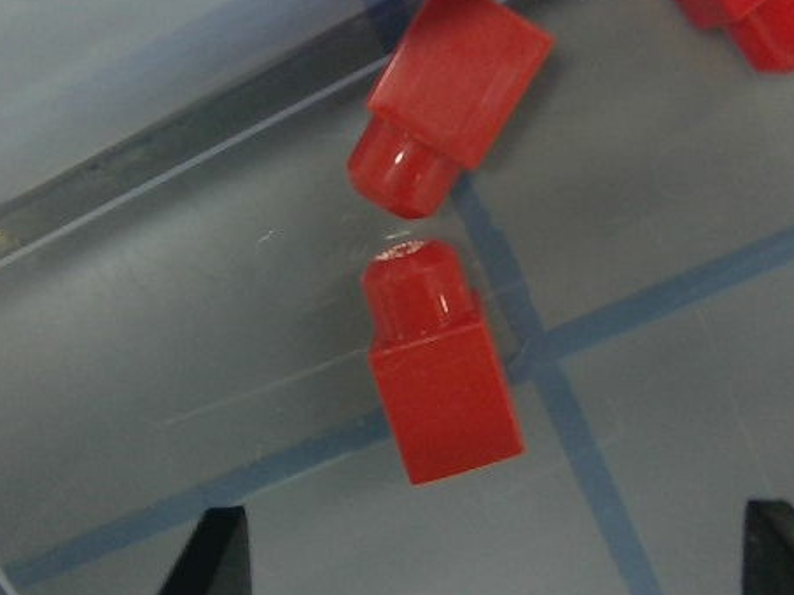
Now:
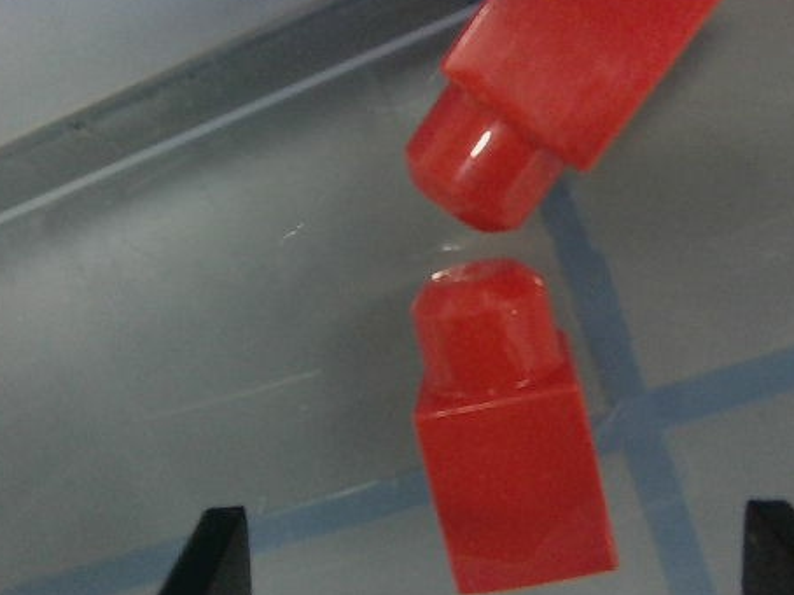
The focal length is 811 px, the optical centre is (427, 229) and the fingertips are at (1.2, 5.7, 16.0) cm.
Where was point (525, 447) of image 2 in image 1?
[450, 369]
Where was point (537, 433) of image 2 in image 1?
[457, 358]
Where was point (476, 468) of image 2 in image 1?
[416, 389]
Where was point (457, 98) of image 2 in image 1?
[380, 125]
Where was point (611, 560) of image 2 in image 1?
[518, 446]
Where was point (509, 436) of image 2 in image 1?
[438, 363]
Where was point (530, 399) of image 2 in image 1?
[450, 335]
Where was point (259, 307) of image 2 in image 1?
[247, 294]
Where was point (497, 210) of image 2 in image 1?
[416, 203]
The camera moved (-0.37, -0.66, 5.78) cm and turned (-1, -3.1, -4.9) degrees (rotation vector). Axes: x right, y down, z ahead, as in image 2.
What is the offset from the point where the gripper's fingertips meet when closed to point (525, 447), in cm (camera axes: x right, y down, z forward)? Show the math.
Same point in image 1: (450, 369)
Lens distortion: small
Without the rotation = (450, 369) rotated by (1, 3.1, 4.9) degrees = (482, 358)
Parallax in y = 358 - 447 = -89 px
Pixels from centre = 358 - 229 = 129 px
Depth = (focal length × move down - pixels from centre × move ahead) / parallax = (811 × (-0.66) - 129 × 5.78) / (-89) = (-535.26 - 745.62) / (-89) = -1280.88 / (-89) = 14.4 cm
Right of the camera = (x - centre x) × depth / focal length = (525 - 427) × 14.4 / 811 = 1.7 cm
Down from the camera = (y - centre y) × depth / focal length = (447 - 229) × 14.4 / 811 = 3.9 cm
From the fingertips = (right, down, depth) - fingertips = (1.7, 3.9, 14.4) - (1.2, 5.7, 16.0) = (0.5, -1.8, -1.6) cm
Between the fingers? no
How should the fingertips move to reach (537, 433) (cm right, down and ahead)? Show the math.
Same point in image 1: (457, 358)
Lens distortion: small
Without the rotation = (457, 358) rotated by (1, 3.1, 4.9) degrees = (490, 348)
Parallax in y = 348 - 433 = -85 px
Pixels from centre = 348 - 229 = 119 px
Depth = (focal length × move down - pixels from centre × move ahead) / parallax = (811 × (-0.66) - 119 × 5.78) / (-85) = (-535.26 - 687.82) / (-85) = -1223.08 / (-85) = 14.4 cm
Right of the camera = (x - centre x) × depth / focal length = (537 - 427) × 14.4 / 811 = 2.0 cm
Down from the camera = (y - centre y) × depth / focal length = (433 - 229) × 14.4 / 811 = 3.6 cm
From the fingertips = (right, down, depth) - fingertips = (2.0, 3.6, 14.4) - (1.2, 5.7, 16.0) = (0.8, -2.1, -1.6) cm
Between the fingers? no
